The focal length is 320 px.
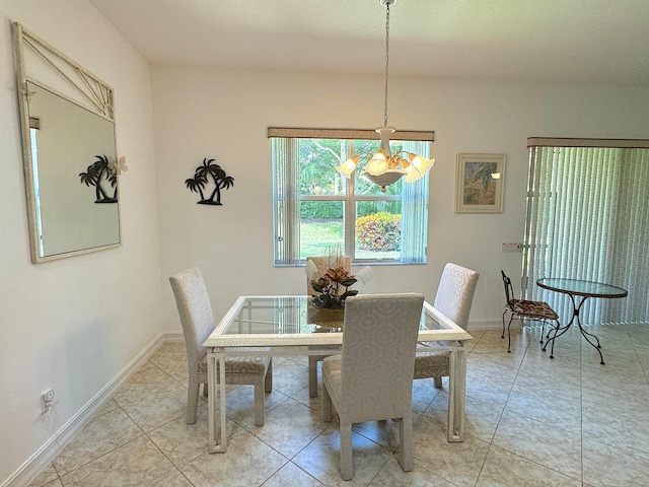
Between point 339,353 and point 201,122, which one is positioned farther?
point 201,122

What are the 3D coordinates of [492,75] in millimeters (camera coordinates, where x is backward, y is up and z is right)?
(-3416, 1774, 1774)

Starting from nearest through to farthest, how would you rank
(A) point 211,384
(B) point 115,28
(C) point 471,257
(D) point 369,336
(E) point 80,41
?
(D) point 369,336 → (A) point 211,384 → (E) point 80,41 → (B) point 115,28 → (C) point 471,257

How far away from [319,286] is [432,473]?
120cm

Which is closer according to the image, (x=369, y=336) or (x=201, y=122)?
(x=369, y=336)

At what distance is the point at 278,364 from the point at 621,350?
134 inches

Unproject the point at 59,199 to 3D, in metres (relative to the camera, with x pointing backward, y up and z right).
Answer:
(-1.90, 0.26, -1.56)

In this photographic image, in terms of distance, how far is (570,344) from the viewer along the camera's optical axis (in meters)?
3.40

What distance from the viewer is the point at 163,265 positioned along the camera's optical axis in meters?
3.39

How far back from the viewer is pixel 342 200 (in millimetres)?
3623

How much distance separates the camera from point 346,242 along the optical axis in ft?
12.0

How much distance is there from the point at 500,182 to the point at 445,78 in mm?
1291

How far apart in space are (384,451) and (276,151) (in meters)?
2.83

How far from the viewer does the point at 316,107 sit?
3.38 meters

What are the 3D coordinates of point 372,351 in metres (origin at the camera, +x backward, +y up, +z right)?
(-1.56, -0.52, 0.23)

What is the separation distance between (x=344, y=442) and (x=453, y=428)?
0.78 m

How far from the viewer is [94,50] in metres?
2.31

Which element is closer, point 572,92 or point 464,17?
point 464,17

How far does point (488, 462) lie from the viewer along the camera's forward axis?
5.88ft

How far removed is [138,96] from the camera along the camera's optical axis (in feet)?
9.73

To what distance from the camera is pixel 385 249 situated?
373cm

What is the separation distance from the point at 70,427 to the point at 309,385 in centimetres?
151

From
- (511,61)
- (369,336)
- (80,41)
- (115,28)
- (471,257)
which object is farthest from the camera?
(471,257)
